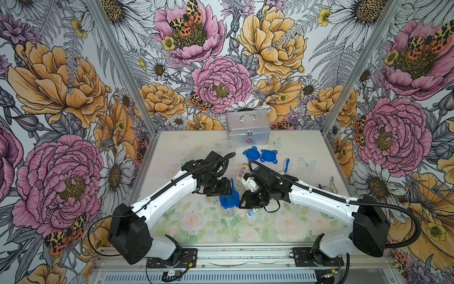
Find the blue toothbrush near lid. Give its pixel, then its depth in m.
(287, 161), 1.074 m
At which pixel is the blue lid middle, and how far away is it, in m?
(267, 155), 1.101 m
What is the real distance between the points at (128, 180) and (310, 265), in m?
0.968
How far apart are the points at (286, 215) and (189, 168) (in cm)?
56.9
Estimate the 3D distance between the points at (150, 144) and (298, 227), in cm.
103.0
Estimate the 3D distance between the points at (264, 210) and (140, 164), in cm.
79.0
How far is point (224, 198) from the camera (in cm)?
79.3
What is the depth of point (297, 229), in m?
0.829
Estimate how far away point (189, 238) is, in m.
0.807
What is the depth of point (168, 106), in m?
1.127
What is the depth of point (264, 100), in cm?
109.2
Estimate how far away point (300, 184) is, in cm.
54.7
